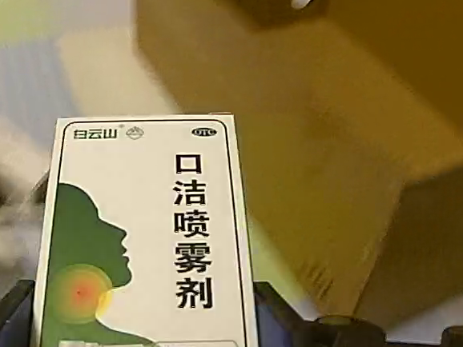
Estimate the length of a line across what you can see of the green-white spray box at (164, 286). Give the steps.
Real size ≈ 5.2 cm
Opposite edges: (36, 287), (251, 286)
Size in the image = sqrt((251 - 36)^2 + (287 - 286)^2) = 215 px
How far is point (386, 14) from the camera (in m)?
0.50
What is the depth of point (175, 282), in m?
0.14
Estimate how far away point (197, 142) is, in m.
0.17
